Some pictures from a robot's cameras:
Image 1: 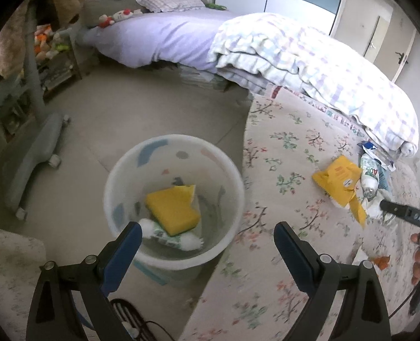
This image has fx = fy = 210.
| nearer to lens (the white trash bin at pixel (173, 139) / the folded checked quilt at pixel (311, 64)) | white trash bin |
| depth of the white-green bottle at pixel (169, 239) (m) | 0.253 |
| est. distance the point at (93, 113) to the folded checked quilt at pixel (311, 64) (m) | 0.957 |
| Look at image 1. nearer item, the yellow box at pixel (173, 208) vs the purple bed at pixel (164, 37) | yellow box |
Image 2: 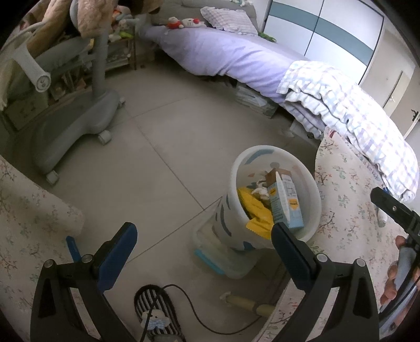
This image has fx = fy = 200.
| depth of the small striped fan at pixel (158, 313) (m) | 0.285 |
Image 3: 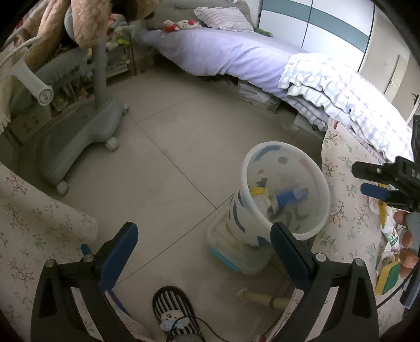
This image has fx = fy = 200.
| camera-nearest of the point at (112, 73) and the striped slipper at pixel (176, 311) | striped slipper at pixel (176, 311) |
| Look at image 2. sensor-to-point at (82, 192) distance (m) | 0.477 |
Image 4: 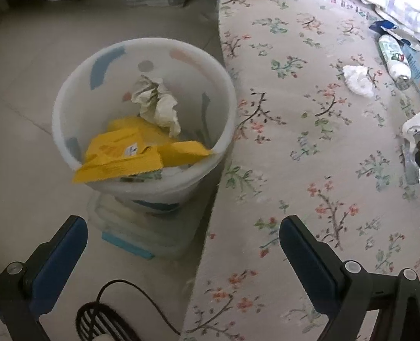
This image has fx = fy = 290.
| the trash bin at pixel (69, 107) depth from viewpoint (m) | 0.209 |
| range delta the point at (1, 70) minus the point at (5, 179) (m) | 0.144 |
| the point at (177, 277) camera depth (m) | 0.418 |
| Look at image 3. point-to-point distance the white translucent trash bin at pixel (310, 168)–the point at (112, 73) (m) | 1.447 |
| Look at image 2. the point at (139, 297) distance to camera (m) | 0.322 |
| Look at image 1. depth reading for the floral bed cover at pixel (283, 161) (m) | 0.237 |
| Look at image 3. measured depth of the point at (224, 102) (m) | 0.892 |
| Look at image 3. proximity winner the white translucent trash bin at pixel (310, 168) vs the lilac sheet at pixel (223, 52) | white translucent trash bin |
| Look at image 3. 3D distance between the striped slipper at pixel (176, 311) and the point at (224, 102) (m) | 0.999 |
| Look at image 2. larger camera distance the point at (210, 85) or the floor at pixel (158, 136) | point at (210, 85) |
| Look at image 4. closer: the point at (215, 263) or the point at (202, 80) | point at (215, 263) |
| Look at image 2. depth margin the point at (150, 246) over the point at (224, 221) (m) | 0.146 |
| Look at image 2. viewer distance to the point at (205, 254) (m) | 0.341 |
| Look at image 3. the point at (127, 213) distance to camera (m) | 0.499 |
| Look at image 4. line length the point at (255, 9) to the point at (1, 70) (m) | 0.953 |
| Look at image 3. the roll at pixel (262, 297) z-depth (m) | 0.302 |
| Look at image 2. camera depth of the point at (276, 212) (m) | 0.266 |
